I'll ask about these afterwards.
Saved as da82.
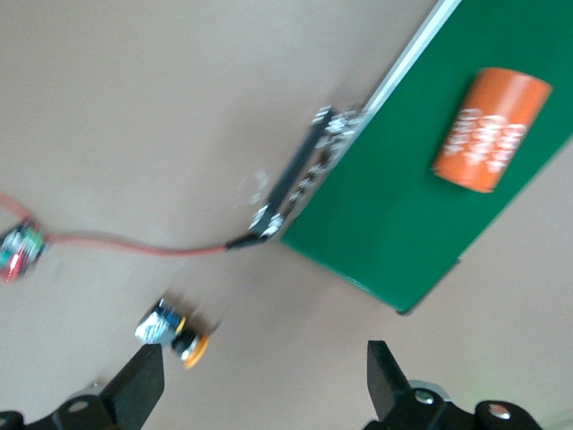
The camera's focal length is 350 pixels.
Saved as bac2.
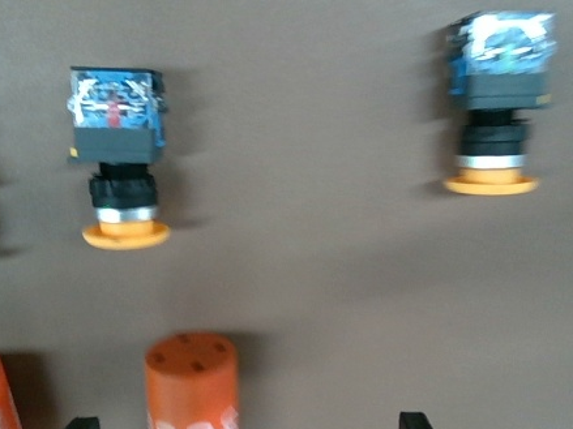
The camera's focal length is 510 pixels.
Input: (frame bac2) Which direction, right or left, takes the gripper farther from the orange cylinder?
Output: right
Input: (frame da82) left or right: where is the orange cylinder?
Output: right
